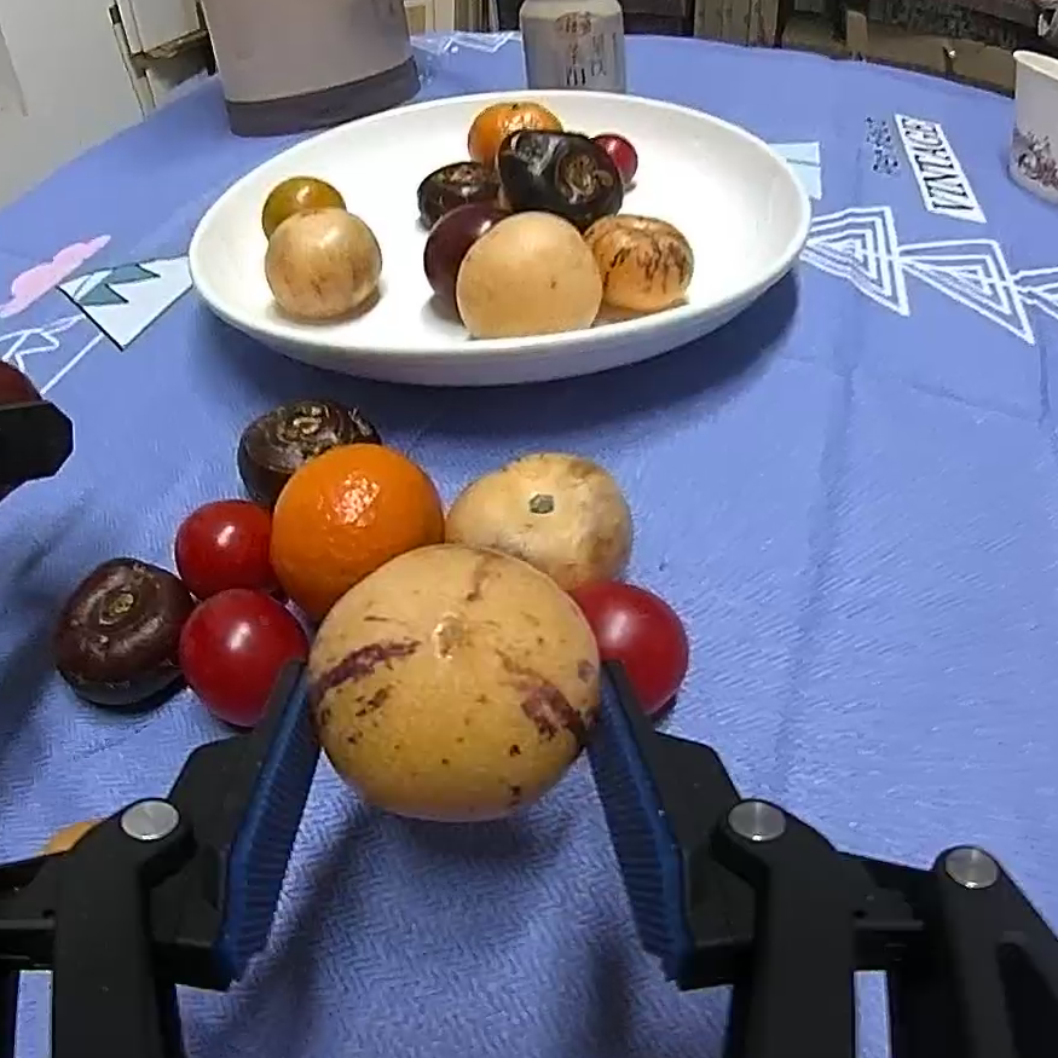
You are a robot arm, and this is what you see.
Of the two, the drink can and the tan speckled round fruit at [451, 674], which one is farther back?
the drink can
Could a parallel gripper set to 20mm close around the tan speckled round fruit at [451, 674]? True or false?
false
